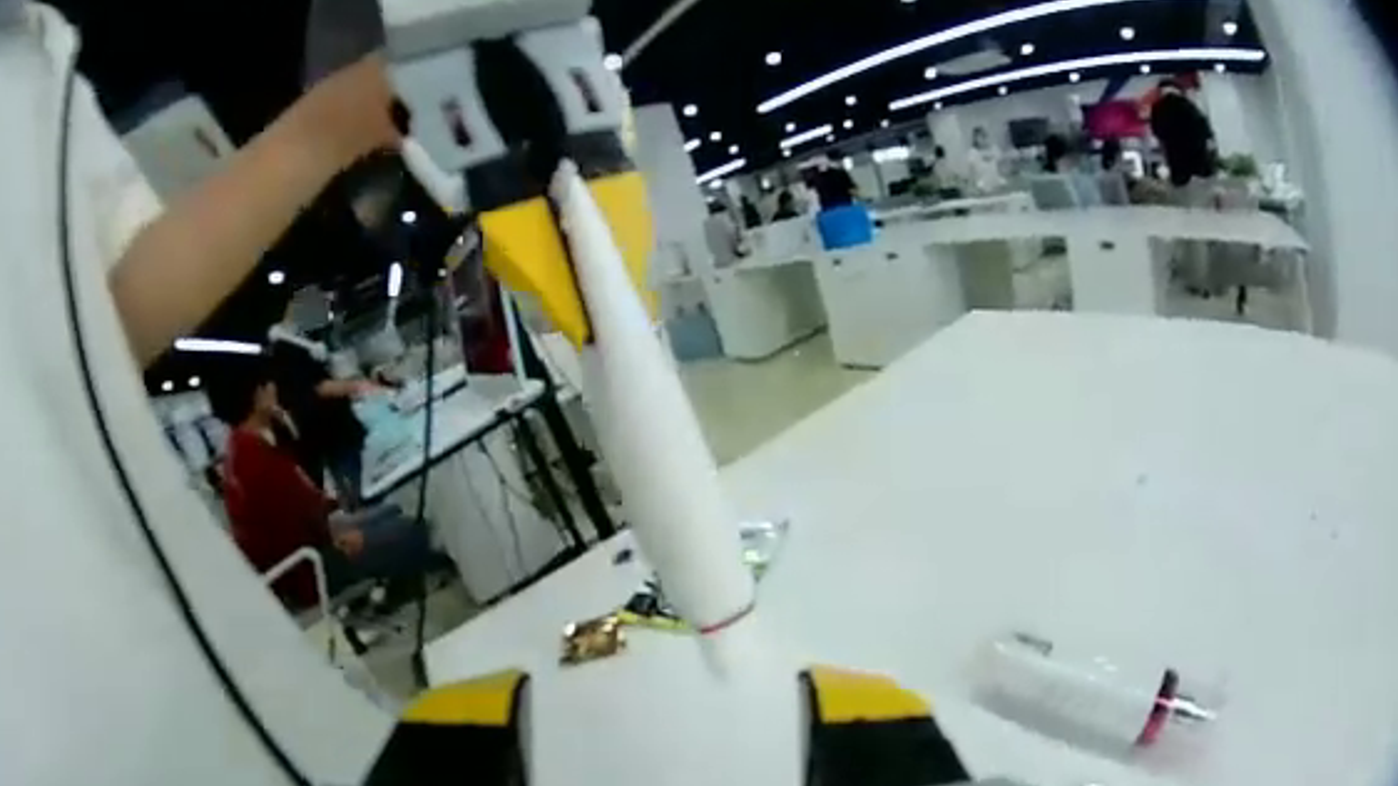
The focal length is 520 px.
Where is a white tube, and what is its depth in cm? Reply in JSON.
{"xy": [652, 443], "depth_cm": 15.2}
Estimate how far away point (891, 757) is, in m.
0.069
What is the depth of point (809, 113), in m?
4.888
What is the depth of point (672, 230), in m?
4.428
